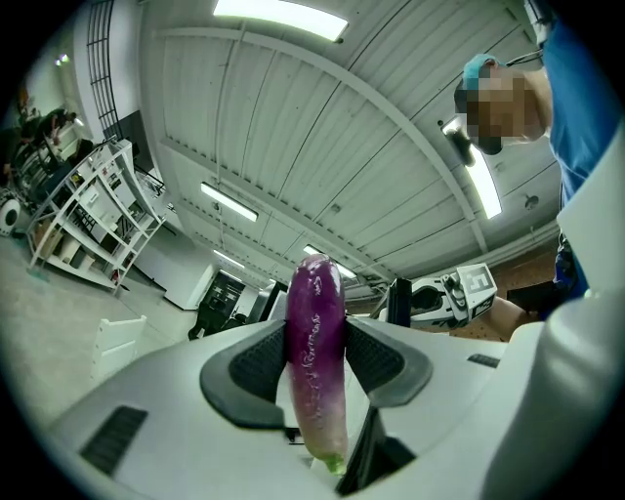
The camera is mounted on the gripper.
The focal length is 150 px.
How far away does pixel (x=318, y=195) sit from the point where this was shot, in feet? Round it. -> 7 feet
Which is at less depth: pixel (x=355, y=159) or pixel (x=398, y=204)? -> Pixel (x=355, y=159)
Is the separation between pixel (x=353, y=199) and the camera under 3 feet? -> No
